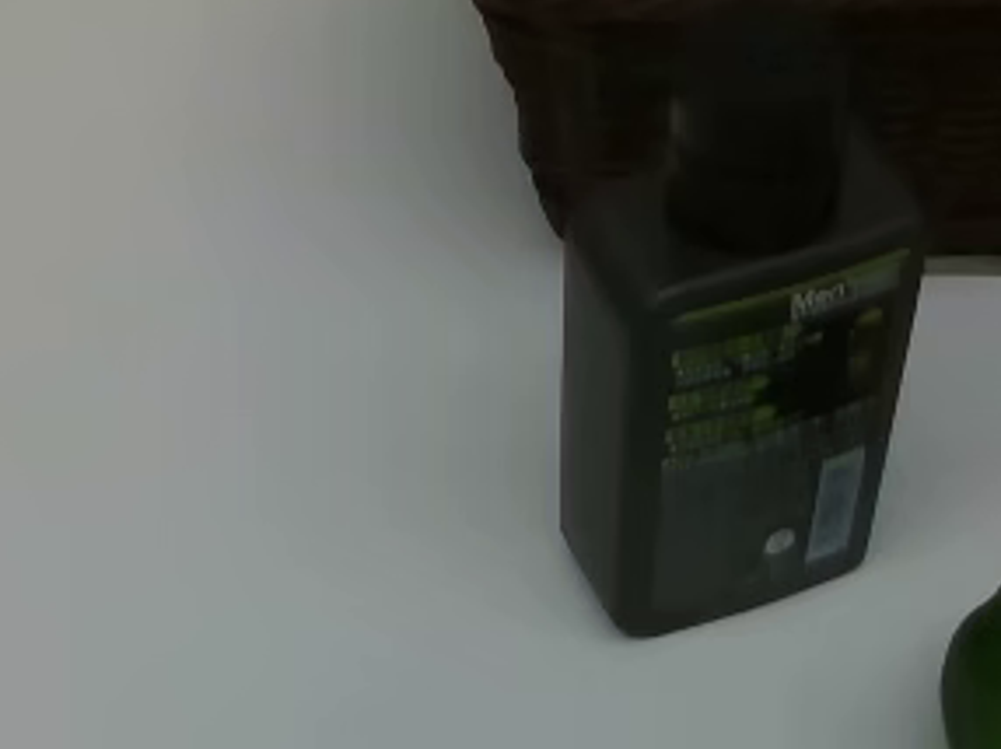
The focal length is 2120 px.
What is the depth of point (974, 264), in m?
0.469
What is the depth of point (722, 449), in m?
0.361
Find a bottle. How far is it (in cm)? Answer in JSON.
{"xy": [747, 274], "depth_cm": 32.8}
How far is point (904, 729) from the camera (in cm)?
38.8
